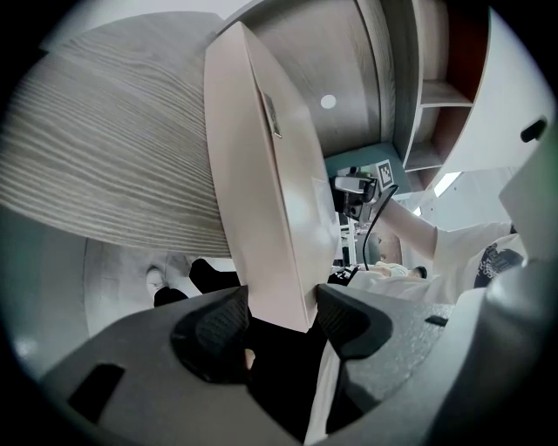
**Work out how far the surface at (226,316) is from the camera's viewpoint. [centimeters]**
6.0cm

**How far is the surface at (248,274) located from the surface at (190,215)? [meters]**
0.059m

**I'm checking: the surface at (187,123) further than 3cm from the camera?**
Yes

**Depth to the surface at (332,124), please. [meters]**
0.401m

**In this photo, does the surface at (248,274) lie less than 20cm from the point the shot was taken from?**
Yes

